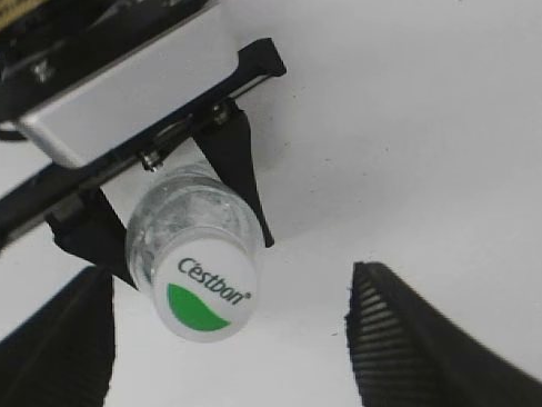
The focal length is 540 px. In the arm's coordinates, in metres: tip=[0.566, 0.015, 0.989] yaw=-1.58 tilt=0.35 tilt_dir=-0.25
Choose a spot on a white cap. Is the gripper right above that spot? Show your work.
White cap: at (206, 280)
Spot straight below the gripper: (223, 269)
Error right in the picture ≈ -0.005 m
Error up in the picture ≈ -0.003 m
Picture right, in the arm's axes = (cos(yaw), sin(yaw)) = (cos(-1.58), sin(-1.58)) = (-0.009, -1.000)
Picture up, in the arm's axes = (-sin(yaw), cos(yaw)) = (1.000, -0.009)
Move = error right × picture right + error up × picture up = -0.005 × (-0.009, -1.000) + (-0.003) × (1.000, -0.009) = (-0.003, 0.005) m
Goal = tip + move = (0.566, 0.015) + (-0.003, 0.005) = (0.563, 0.020) m
Distance to move = √((-0.003)² + 0.005²) = 0.006 m
Lined up (within 0.02 m)? 0.006 < 0.02, so yes
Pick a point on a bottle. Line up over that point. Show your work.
Bottle: at (192, 247)
Spot straight below the gripper: (223, 269)
Error right in the picture ≈ -0.008 m
Error up in the picture ≈ 0.007 m
Picture right, in the arm's axes = (cos(yaw), sin(yaw)) = (cos(-1.58), sin(-1.58)) = (-0.009, -1.000)
Picture up, in the arm's axes = (-sin(yaw), cos(yaw)) = (1.000, -0.009)
Move = error right × picture right + error up × picture up = -0.008 × (-0.009, -1.000) + 0.007 × (1.000, -0.009) = (0.007, 0.008) m
Goal = tip + move = (0.566, 0.015) + (0.007, 0.008) = (0.573, 0.023) m
Distance to move = √(0.007² + 0.008²) = 0.011 m
Lined up already (within 0.02 m)? 0.011 < 0.02, so yes
